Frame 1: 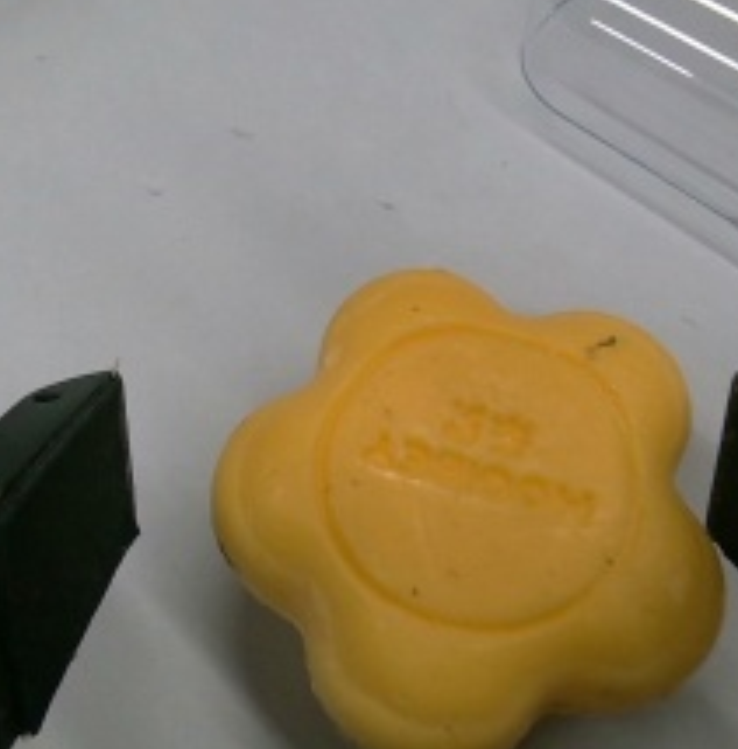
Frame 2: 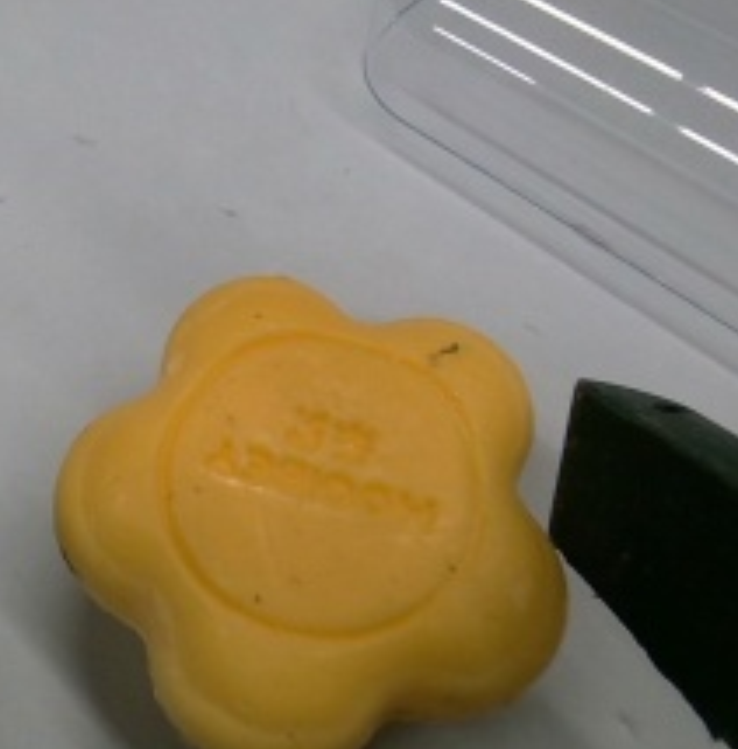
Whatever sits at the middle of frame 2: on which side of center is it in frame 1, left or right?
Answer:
right
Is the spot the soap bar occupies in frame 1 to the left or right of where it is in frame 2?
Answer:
right
